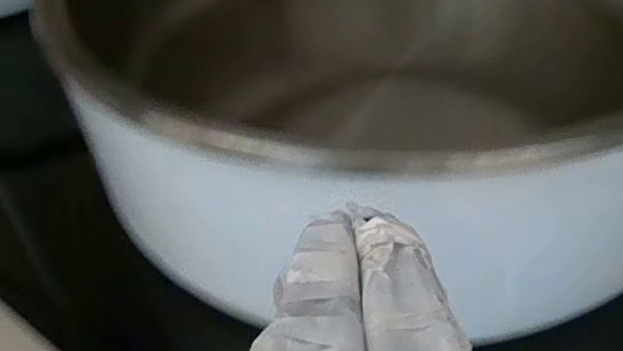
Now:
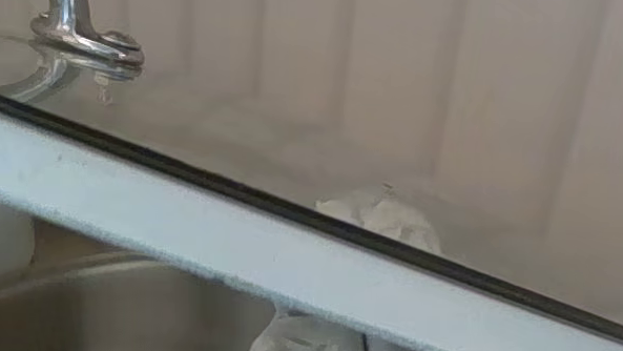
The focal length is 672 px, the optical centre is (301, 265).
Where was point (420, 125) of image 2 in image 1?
out of view
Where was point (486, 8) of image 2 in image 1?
out of view
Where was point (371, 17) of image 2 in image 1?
out of view
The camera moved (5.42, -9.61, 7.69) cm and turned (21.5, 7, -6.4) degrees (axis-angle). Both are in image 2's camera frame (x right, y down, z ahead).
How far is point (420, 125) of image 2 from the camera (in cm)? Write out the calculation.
Same point in image 1: out of view, so can't triangulate
Depth by eye ≈ 40.0 cm
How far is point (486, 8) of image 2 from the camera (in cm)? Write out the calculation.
Same point in image 1: out of view, so can't triangulate
Depth by eye ≈ 34.6 cm
